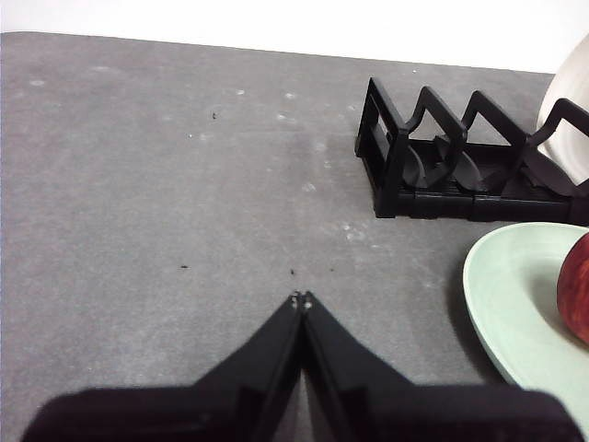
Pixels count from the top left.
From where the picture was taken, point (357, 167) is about 40.8 cm away.
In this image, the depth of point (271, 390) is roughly 7.9 cm.
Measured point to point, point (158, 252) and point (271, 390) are 22.4 cm apart.
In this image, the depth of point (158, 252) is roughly 28.4 cm.
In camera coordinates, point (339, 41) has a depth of 69.1 cm.
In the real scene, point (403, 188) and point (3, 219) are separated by 30.1 cm, point to point.
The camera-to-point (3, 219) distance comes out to 29.3 cm.
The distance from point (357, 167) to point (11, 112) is 34.7 cm.
